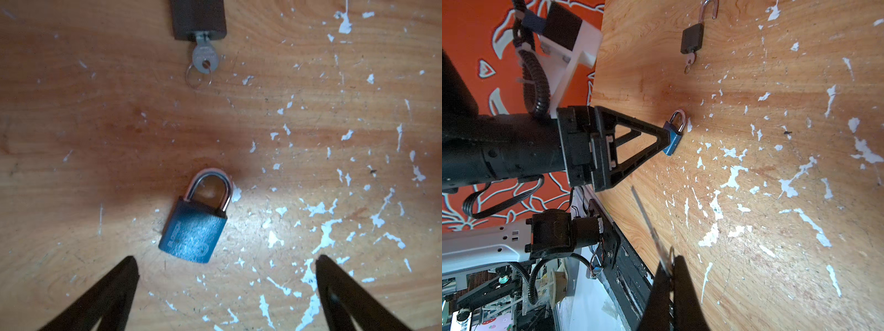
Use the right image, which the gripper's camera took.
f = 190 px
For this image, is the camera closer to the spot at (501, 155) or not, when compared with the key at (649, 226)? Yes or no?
yes
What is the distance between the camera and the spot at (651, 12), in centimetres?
About 35.4 centimetres.
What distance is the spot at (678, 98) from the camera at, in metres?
I'd estimate 0.279 metres.
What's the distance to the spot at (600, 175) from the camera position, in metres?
It's 0.161 metres away.
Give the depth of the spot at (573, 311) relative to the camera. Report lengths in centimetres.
I'd estimate 62.7 centimetres.
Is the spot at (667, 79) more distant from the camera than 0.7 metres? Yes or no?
no
